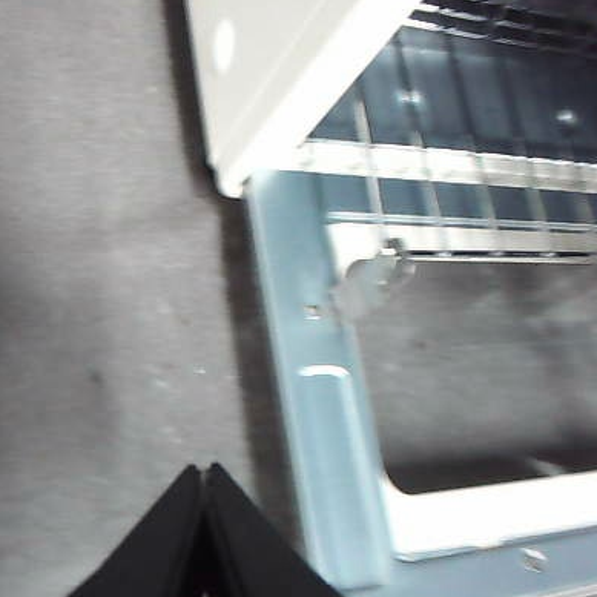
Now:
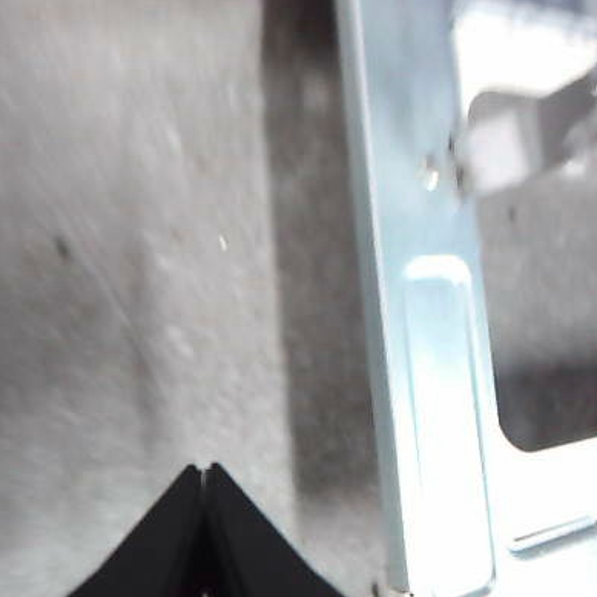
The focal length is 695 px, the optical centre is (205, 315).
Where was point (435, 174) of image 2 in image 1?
[319, 314]
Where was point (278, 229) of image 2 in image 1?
[239, 361]
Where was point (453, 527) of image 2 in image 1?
[350, 537]
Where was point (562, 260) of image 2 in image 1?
[469, 376]
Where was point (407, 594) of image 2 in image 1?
hidden
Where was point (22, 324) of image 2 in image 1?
[70, 424]
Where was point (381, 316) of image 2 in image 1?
[287, 400]
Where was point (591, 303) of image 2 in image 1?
[500, 407]
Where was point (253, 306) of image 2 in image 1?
[224, 411]
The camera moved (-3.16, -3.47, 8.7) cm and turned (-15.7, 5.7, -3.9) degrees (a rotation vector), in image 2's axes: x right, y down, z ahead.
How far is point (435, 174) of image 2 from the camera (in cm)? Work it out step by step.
In image 1: (319, 314)
Lens distortion: small
Without the rotation = (319, 314) rotated by (15.7, -5.7, 3.9) degrees = (258, 125)
Disparity in x = 258 − 435 = -177 px
Pixels from centre = 258 − 205 = 53 px
Depth = (focal length × move right − pixels from centre × move ahead) / disparity = (695 × (-3.16) − 53 × 8.7) / (-177) = (-2196.2 − 461.1) / (-177) = -2657.3 / (-177) = 15.0 cm
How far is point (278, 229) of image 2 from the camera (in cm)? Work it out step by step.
In image 1: (239, 361)
Lens distortion: small
Without the rotation = (239, 361) rotated by (15.7, -5.7, 3.9) degrees = (173, 168)
Disparity in x = 173 − 278 = -105 px
Pixels from centre = 173 − 205 = -32 px
Depth = (focal length × move right − pixels from centre × move ahead) / disparity = (695 × (-3.16) − (-32) × 8.7) / (-105) = (-2196.2 − (-278.4)) / (-105) = -1917.8 / (-105) = 18.3 cm
